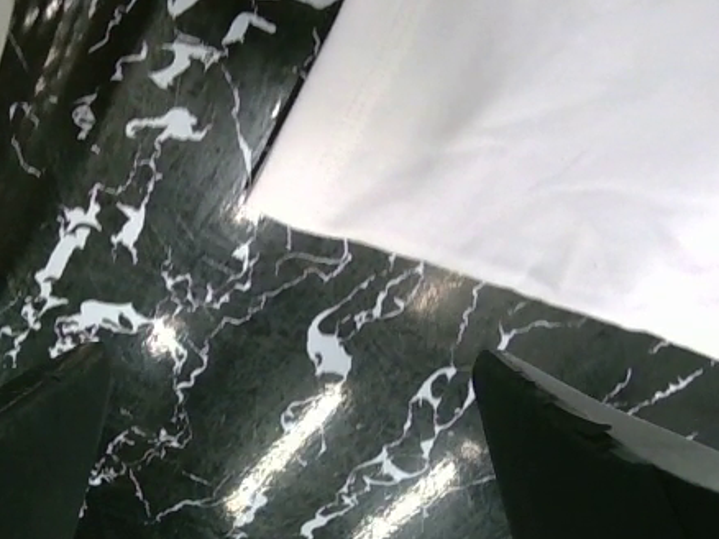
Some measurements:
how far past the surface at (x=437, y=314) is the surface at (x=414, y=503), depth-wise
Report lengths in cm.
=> 7.0 cm
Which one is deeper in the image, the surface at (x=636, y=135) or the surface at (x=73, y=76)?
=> the surface at (x=636, y=135)
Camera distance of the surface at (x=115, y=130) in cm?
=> 18.0 cm
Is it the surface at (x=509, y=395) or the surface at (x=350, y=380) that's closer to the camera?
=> the surface at (x=509, y=395)
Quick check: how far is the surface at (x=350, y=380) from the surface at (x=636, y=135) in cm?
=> 13.0 cm
